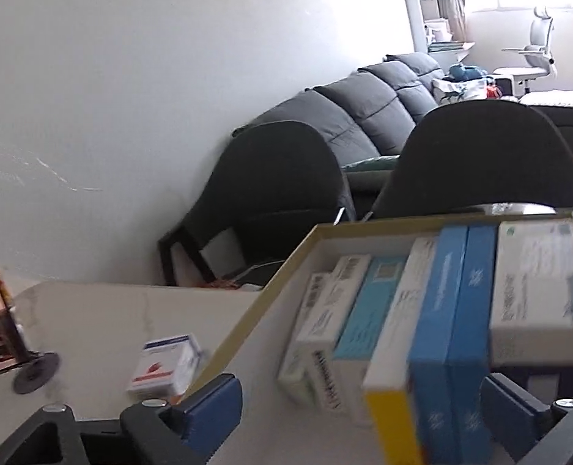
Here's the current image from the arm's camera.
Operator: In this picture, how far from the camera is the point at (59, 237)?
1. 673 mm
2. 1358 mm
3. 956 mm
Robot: 3
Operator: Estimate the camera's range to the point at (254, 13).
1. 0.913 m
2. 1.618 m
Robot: 2
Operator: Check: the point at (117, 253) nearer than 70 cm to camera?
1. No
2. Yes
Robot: 1
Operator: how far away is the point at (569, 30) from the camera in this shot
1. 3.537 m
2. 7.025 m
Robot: 1
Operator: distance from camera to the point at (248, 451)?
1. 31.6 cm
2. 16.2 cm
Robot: 1
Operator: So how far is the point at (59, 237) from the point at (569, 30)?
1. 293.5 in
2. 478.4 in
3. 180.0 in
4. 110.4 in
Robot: 3
